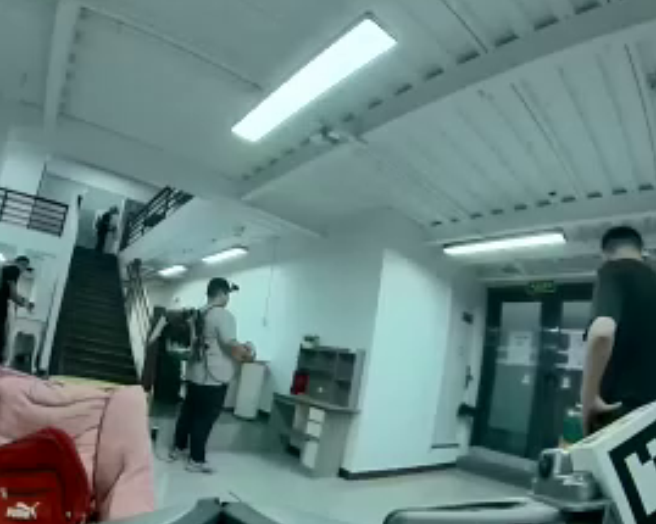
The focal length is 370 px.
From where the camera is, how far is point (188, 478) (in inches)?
98.61

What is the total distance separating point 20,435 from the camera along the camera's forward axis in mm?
771

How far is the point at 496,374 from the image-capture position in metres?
5.316

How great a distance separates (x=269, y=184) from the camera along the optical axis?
3.588 m

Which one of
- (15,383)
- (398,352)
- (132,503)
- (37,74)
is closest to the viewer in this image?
(132,503)

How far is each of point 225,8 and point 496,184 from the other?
2.675 meters

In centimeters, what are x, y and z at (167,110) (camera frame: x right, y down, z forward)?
(-124.4, -129.6, 280.3)

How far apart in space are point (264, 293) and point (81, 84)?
3.469m

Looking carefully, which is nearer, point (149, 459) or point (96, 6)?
point (149, 459)

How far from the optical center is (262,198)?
4.095m

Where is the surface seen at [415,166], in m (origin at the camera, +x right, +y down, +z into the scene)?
(0.784, -0.840, 3.399)

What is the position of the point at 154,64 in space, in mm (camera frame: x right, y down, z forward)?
(-1103, -1427, 2287)

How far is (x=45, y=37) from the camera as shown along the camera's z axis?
1.895m

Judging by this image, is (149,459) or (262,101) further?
(262,101)

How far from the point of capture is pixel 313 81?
6.485 feet

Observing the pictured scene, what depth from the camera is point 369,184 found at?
12.435 feet

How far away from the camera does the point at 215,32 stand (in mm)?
2057

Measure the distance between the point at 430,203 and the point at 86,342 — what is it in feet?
16.326

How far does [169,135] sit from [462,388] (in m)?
4.807

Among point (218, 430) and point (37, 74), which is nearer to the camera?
point (37, 74)

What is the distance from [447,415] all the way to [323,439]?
2170mm

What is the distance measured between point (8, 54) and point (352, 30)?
2.422m

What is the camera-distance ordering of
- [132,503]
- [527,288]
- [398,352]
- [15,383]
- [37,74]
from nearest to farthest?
[132,503], [15,383], [37,74], [398,352], [527,288]
